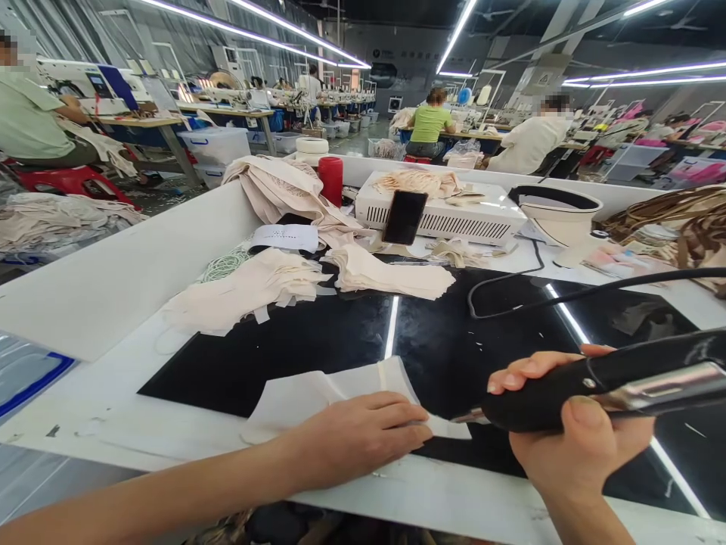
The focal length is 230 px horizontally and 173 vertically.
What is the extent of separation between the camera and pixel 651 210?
649 mm

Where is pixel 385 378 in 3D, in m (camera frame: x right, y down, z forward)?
(0.028, 0.177, 0.296)

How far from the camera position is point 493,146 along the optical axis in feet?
8.97

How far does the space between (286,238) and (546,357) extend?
455 millimetres

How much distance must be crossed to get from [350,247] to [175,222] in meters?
0.28

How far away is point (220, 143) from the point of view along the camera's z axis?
190.0 cm

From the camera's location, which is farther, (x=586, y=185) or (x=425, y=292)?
(x=586, y=185)

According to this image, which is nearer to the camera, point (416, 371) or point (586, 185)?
point (416, 371)

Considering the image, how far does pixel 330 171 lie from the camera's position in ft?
1.92

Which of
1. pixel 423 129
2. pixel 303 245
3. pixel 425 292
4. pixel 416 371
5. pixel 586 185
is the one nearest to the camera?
pixel 416 371

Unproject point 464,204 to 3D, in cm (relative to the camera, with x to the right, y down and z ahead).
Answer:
(23.1, -20.8, 54.0)

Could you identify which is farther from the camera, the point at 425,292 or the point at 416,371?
the point at 425,292

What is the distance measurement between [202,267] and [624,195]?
1.15 metres

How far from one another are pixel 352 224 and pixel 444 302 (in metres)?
0.30

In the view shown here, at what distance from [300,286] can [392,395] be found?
24.2 cm

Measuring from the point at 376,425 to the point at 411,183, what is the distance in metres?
0.56

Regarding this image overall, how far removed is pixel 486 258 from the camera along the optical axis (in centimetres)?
53.2

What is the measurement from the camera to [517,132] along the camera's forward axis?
6.933 ft

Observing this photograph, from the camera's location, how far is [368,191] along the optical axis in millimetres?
578

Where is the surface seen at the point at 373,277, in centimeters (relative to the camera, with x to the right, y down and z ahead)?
(1.7, 1.2, 41.1)

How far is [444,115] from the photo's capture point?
228.0 centimetres

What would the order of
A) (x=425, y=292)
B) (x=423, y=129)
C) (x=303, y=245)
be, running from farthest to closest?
(x=423, y=129) → (x=303, y=245) → (x=425, y=292)

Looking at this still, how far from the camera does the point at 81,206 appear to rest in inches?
43.62
